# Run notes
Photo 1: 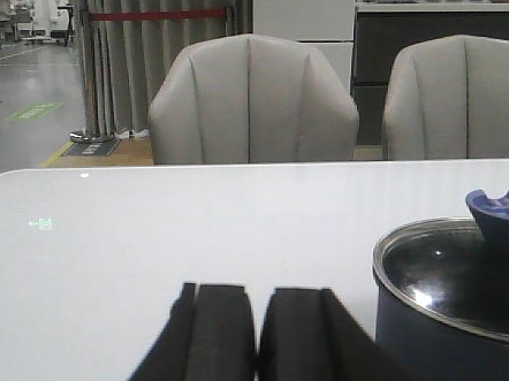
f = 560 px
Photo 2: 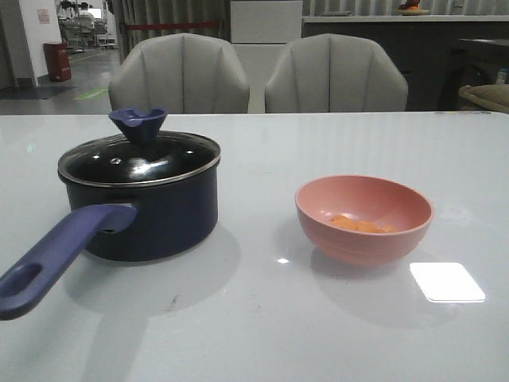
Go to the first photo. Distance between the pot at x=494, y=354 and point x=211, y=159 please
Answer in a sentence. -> Going straight from the pot at x=494, y=354 to point x=211, y=159 covers 1.088 m.
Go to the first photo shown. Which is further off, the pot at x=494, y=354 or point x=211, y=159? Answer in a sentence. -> Between point x=211, y=159 and the pot at x=494, y=354, the one that lies farther from the camera is point x=211, y=159.
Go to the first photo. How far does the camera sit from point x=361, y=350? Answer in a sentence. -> The estimated depth of point x=361, y=350 from the camera is 0.092 m.
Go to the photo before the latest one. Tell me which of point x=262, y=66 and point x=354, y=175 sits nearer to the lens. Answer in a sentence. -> Between point x=262, y=66 and point x=354, y=175, the one that comes first in depth is point x=354, y=175.
